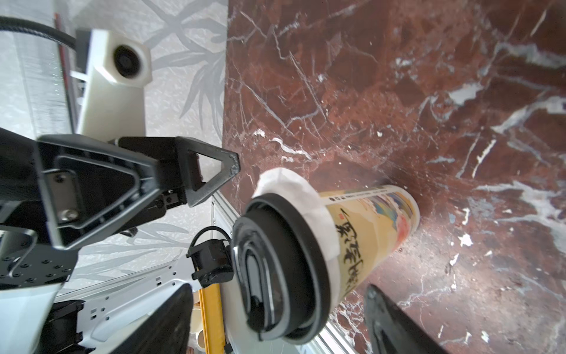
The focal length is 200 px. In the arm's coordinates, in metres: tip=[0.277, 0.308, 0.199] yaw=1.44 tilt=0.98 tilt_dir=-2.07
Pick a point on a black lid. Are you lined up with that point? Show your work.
Black lid: pixel (278, 260)
Spot straight below the gripper: (302, 278)
Error right in the picture ≈ -0.008 m
Error up in the picture ≈ 0.009 m
Picture right, in the arm's axes = (cos(yaw), sin(yaw)) = (cos(1.44), sin(1.44)) = (0.130, 0.991)
Picture up, in the arm's axes = (-sin(yaw), cos(yaw)) = (-0.991, 0.130)
Move = error right * picture right + error up * picture up = -0.008 * (0.130, 0.991) + 0.009 * (-0.991, 0.130) = (-0.010, -0.007) m
Goal = tip + move = (0.277, 0.308) + (-0.010, -0.007) = (0.267, 0.301) m
Length of the move = sqrt((-0.010)^2 + (-0.007)^2) = 0.012 m
Lined up (within 0.02 m)? 0.012 < 0.02, so yes
